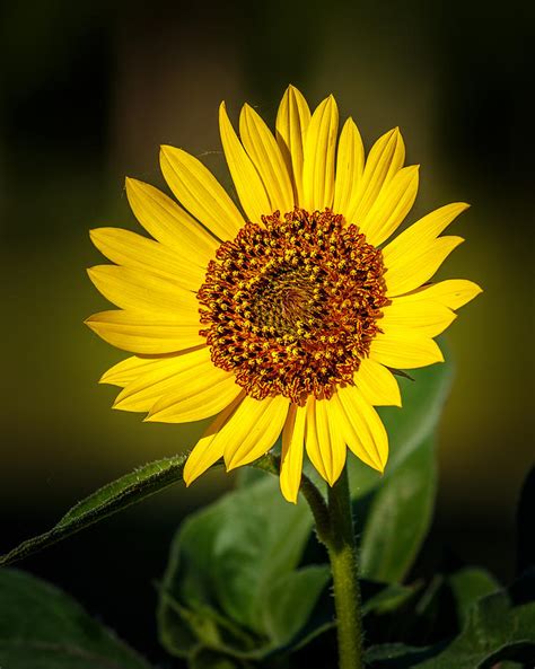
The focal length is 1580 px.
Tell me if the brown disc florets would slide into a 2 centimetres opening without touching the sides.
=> No.
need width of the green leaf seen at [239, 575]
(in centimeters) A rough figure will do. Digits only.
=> 5
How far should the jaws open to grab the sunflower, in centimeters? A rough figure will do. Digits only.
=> 8
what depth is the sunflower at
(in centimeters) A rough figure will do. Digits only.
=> 35
